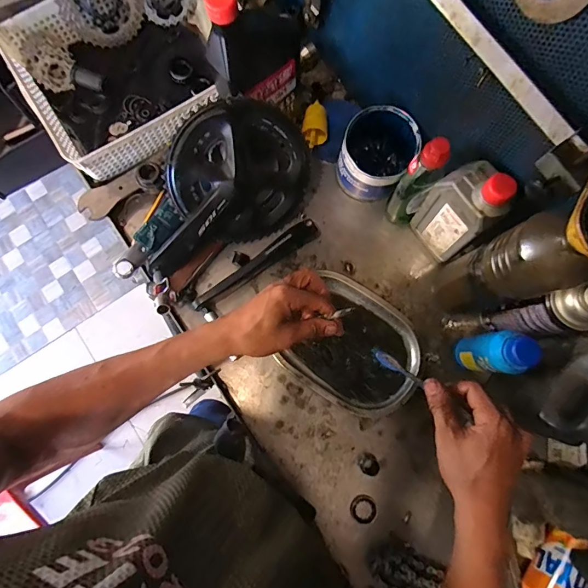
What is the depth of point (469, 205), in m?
0.465
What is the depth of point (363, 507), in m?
0.510
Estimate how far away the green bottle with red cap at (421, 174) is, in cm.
52.3
